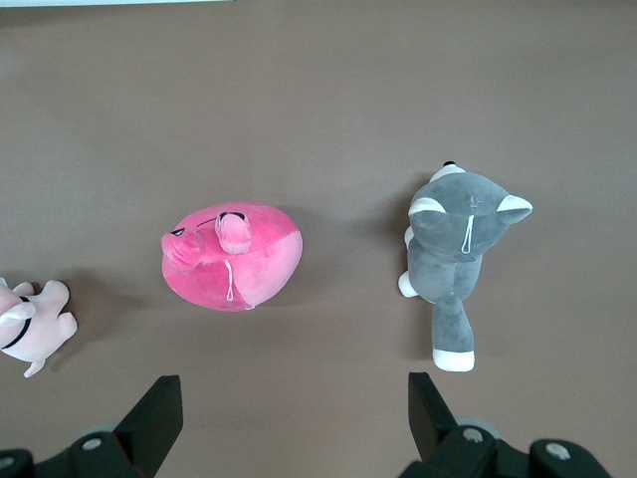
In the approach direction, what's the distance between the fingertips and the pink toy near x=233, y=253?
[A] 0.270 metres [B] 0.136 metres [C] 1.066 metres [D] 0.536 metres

[A]

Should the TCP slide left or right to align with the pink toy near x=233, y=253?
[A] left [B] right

[A]

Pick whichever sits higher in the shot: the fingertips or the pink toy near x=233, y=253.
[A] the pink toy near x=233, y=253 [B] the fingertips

[A]

